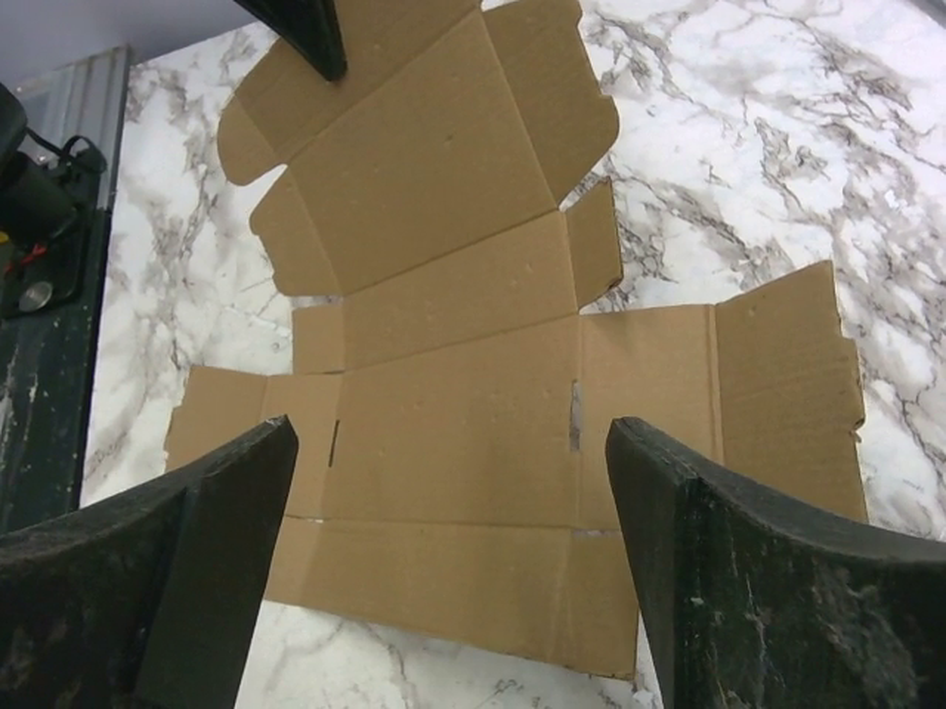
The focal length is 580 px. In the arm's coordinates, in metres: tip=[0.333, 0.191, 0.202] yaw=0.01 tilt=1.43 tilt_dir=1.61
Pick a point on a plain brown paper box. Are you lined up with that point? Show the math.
Plain brown paper box: pixel (451, 399)
Going straight down, the gripper lands at: (506, 541)
Offset right in the image ≈ -0.027 m
Offset up in the image ≈ 0.076 m
Image right, in the arm's axes = (cos(yaw), sin(yaw)) = (cos(0.01), sin(0.01)) = (1.000, 0.010)
Image up, in the arm's axes = (-sin(yaw), cos(yaw)) = (-0.010, 1.000)
Move = offset right * image right + offset up * image up = -0.027 * (1.000, 0.010) + 0.076 * (-0.010, 1.000) = (-0.028, 0.076) m
Goal = tip + move = (0.333, 0.191) + (-0.028, 0.076) = (0.305, 0.267) m
Distance to move = sqrt((-0.028)^2 + 0.076^2) = 0.081 m
Lined up (within 0.02 m)? 0.081 >= 0.02, so no
